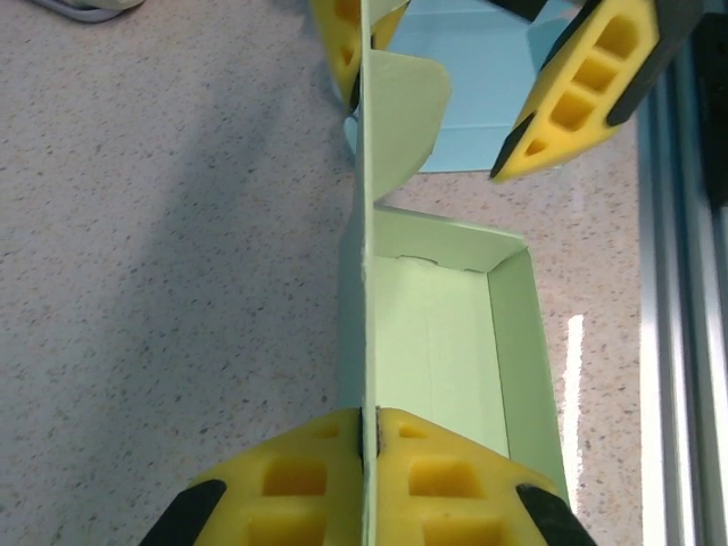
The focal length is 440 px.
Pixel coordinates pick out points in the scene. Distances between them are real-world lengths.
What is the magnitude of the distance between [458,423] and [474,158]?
19.8 cm

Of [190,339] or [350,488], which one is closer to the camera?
[350,488]

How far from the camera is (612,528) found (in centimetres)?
23.9

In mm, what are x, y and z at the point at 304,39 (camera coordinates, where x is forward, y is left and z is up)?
(399, 54, 211)

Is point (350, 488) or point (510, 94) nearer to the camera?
point (350, 488)

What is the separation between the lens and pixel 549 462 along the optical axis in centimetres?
21.6

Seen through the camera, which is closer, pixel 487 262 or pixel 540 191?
pixel 487 262

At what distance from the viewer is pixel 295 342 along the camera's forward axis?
286mm

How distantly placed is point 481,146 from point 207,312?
0.236 m

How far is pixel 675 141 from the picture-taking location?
13.67 inches

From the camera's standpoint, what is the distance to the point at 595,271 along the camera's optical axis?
0.301 m

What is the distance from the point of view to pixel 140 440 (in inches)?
10.35

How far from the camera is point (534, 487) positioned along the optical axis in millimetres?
61

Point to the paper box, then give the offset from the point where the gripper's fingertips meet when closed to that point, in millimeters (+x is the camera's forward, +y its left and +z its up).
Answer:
(444,341), offset (163, -45, -6)

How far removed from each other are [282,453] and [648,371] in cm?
28.3

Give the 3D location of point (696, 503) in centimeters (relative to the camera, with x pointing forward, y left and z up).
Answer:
(24.6, -18.7, -13.0)

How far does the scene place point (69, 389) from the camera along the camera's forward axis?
0.904 feet

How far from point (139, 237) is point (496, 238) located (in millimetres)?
247
